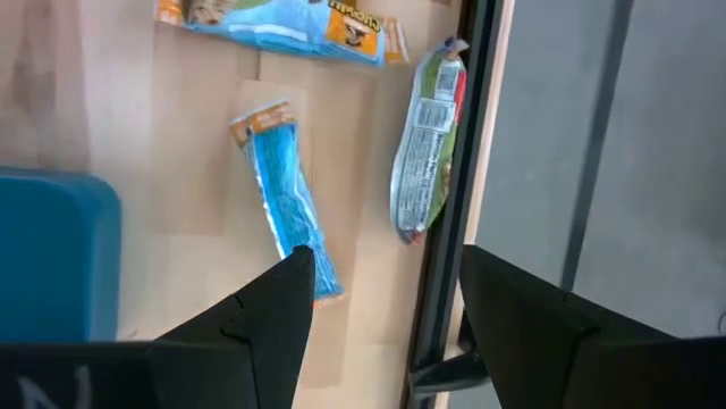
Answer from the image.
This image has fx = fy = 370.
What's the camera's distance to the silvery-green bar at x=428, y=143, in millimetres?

240 millimetres

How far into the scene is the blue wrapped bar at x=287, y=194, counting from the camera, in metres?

0.213 metres

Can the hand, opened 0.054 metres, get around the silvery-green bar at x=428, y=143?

yep

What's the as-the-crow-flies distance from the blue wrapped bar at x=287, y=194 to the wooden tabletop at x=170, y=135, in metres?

0.080 metres

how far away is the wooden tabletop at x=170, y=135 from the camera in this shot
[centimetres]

21.9 centimetres

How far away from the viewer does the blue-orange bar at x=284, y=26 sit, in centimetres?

20.0 centimetres

